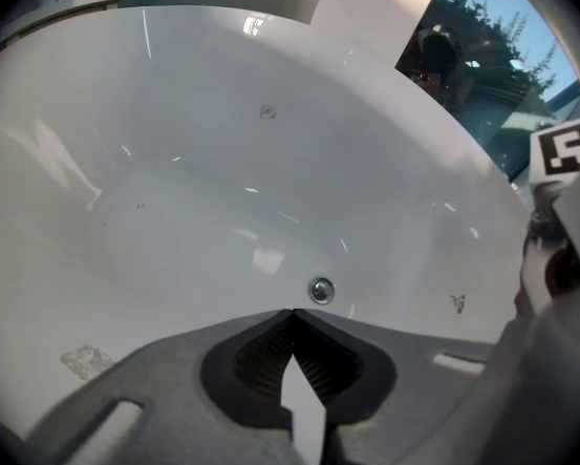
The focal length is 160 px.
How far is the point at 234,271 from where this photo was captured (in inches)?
14.10

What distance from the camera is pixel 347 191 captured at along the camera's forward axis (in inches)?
15.02

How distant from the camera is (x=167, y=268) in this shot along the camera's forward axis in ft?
1.045

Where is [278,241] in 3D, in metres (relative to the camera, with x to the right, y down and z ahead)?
(-0.030, 0.025, 0.413)

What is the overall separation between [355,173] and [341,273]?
263 mm

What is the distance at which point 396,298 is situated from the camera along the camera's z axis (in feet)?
1.114

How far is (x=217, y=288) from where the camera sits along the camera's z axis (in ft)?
1.091

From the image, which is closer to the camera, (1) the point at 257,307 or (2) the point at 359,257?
(1) the point at 257,307

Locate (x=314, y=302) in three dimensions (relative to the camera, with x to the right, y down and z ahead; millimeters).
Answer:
(59, 174, 368)

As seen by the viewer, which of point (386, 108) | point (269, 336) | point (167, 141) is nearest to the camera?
point (269, 336)

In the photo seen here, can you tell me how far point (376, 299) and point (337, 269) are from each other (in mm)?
133

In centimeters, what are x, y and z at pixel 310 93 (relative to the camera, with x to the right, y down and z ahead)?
(4.3, -30.0, 27.9)

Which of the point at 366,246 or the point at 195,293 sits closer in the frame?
the point at 195,293

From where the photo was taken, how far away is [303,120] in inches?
12.51

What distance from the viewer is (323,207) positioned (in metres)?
0.422

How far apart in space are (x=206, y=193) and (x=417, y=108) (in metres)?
0.546

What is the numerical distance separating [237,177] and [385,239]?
1.430 ft

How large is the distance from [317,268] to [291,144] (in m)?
0.321

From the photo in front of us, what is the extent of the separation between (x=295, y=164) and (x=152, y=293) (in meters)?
0.459

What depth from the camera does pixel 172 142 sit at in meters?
0.373

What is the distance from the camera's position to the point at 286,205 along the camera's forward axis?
43.7cm

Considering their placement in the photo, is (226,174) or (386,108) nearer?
(386,108)

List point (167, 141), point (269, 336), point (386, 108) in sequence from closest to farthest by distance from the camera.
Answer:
point (269, 336) < point (386, 108) < point (167, 141)
